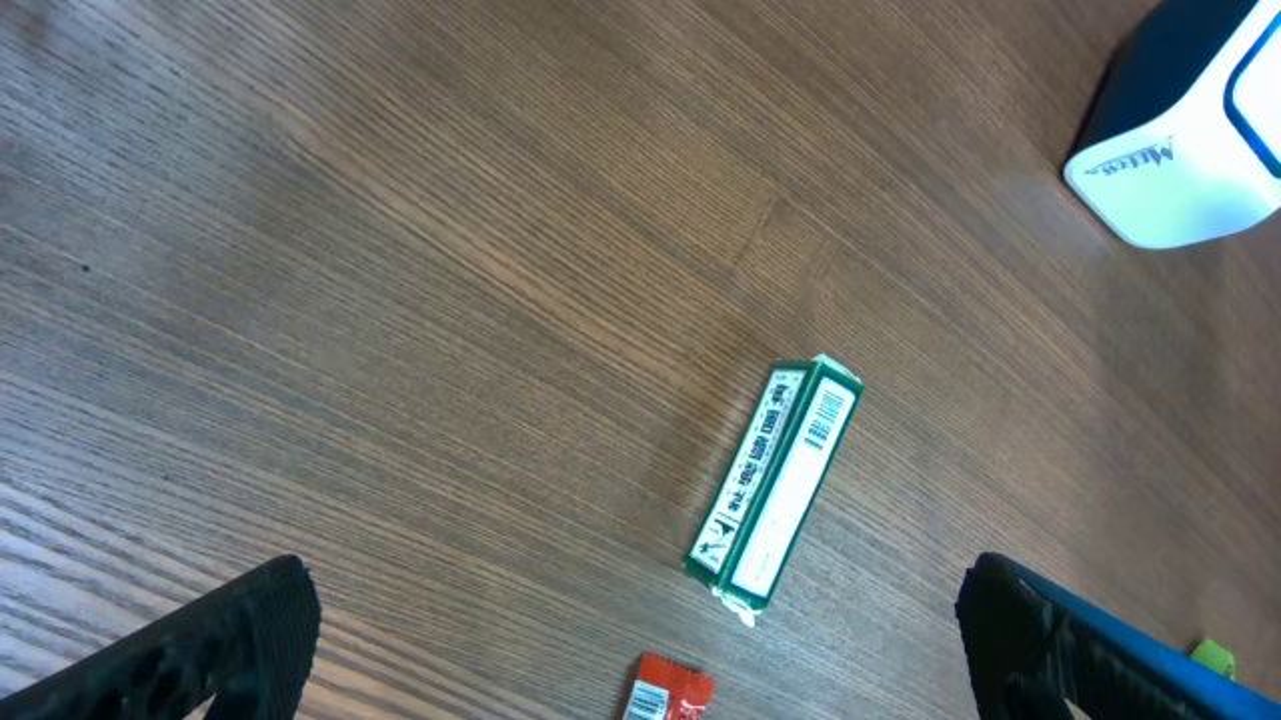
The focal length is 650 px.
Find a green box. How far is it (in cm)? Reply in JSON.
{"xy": [735, 559], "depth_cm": 23.5}
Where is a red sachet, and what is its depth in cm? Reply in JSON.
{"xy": [673, 689], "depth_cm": 25.8}
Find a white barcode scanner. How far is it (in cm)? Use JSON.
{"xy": [1171, 169], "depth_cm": 30.8}
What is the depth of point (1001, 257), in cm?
32.9
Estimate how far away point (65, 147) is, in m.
0.18
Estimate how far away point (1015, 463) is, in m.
0.34
